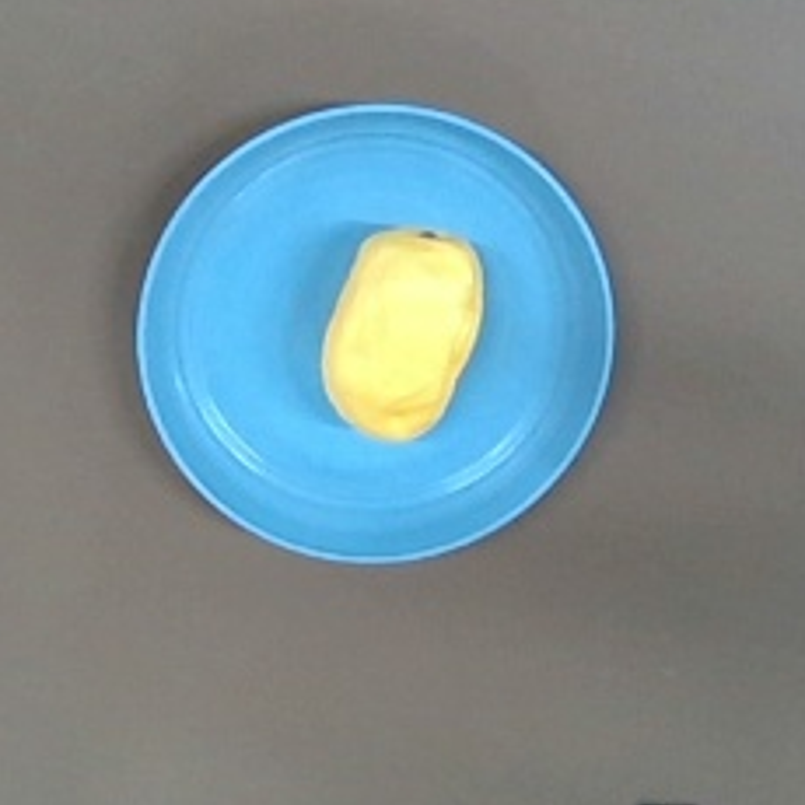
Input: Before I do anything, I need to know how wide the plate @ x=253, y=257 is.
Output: It's about 199 mm across.
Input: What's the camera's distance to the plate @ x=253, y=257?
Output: Looks like 567 mm.
